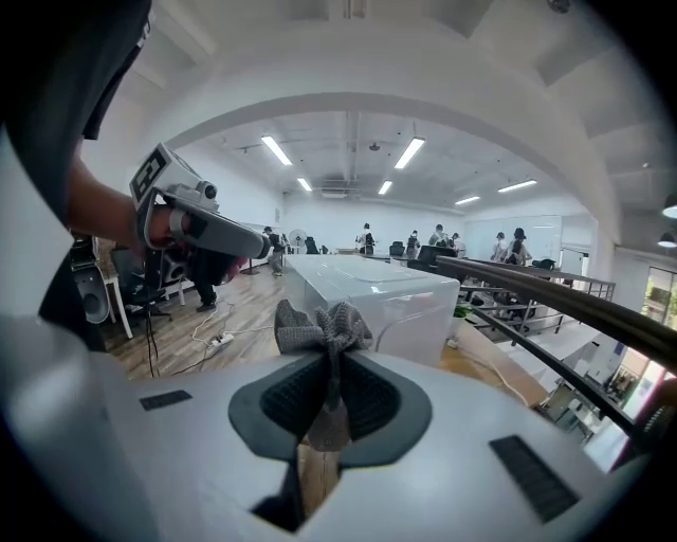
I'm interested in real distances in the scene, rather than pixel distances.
Please compute the straight-line distance between the spot at pixel 263,190 and the spot at pixel 317,165. Roughly 1.87 m.
What is the depth value of the spot at pixel 317,165? Around 4.35 m.
In terms of distance from the camera, does the spot at pixel 406,219 exceed the spot at pixel 291,338? Yes
